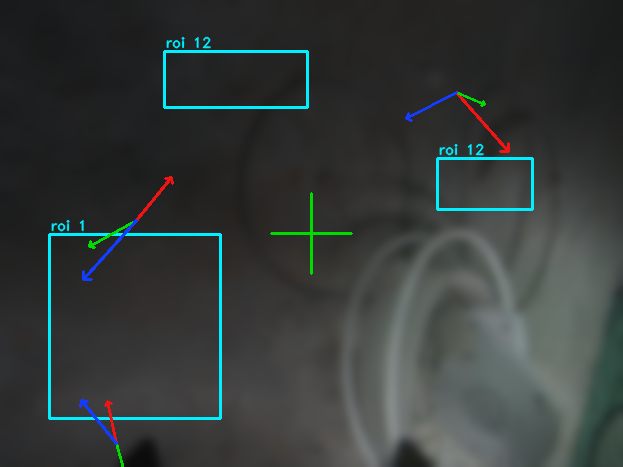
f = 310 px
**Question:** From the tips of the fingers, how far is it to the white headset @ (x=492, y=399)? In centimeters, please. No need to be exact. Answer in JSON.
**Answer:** {"value_cm": 25}

